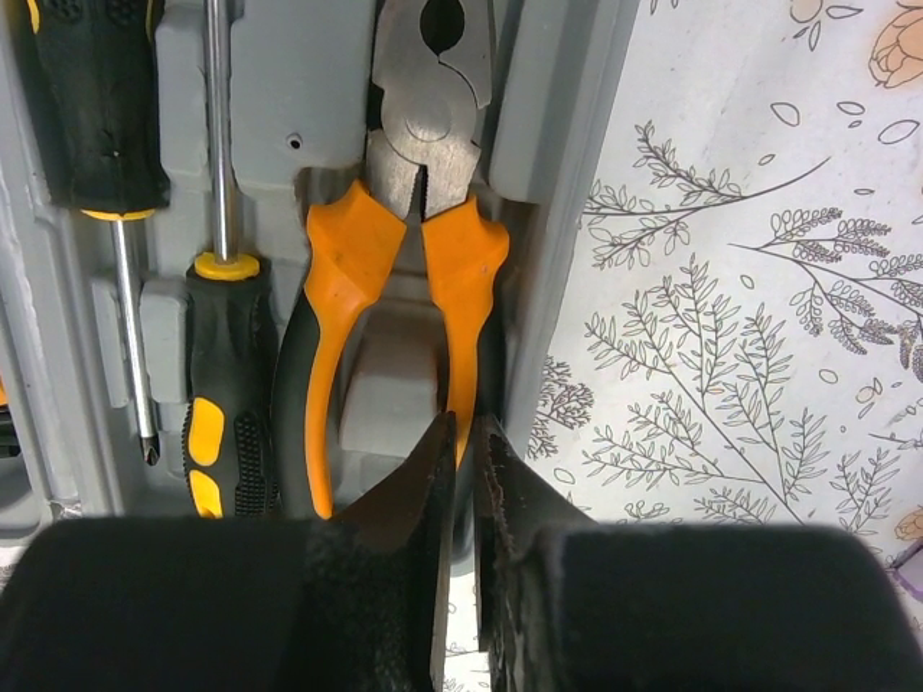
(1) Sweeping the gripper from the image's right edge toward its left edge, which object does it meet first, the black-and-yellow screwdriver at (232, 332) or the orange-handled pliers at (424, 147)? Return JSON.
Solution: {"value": "the orange-handled pliers"}
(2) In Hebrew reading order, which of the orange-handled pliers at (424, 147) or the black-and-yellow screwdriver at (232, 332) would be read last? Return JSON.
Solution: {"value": "the black-and-yellow screwdriver"}
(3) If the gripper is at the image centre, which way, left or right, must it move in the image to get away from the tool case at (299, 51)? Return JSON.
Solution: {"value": "right"}
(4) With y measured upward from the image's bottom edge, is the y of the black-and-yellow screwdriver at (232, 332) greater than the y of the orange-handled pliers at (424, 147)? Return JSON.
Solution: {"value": "no"}
